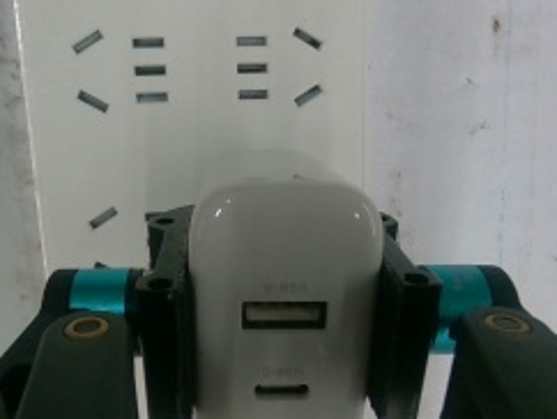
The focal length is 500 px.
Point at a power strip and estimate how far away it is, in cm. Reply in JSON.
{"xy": [201, 104], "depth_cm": 12.5}
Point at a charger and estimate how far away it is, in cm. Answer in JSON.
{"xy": [279, 334], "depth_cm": 8.5}
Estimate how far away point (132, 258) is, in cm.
13.0
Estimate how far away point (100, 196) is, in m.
0.126
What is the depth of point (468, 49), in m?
0.161
